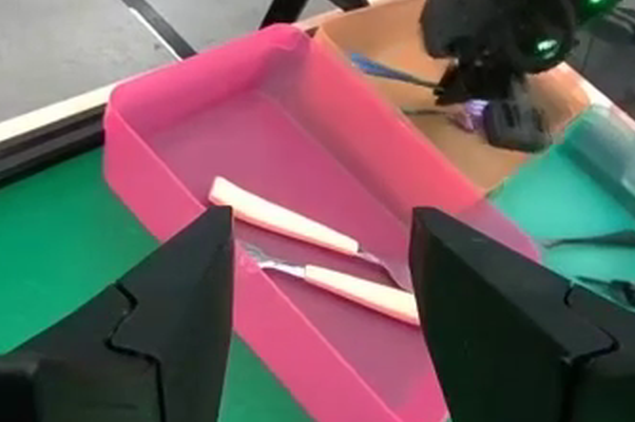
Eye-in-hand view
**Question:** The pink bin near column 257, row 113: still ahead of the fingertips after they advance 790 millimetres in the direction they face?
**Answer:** No

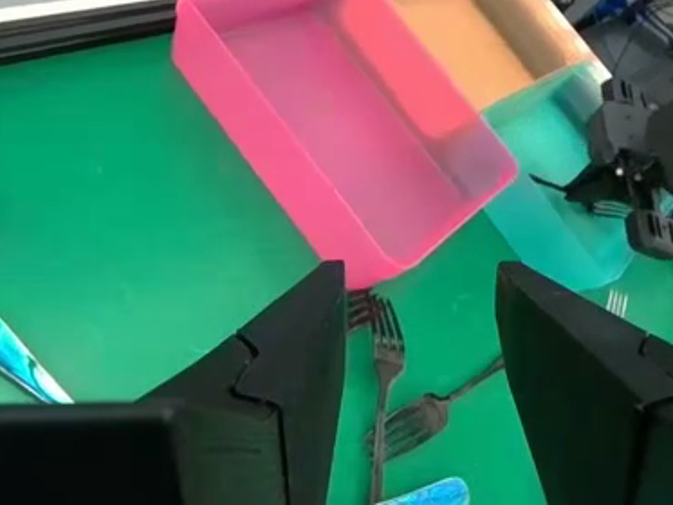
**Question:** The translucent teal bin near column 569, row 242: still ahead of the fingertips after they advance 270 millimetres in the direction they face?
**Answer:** Yes

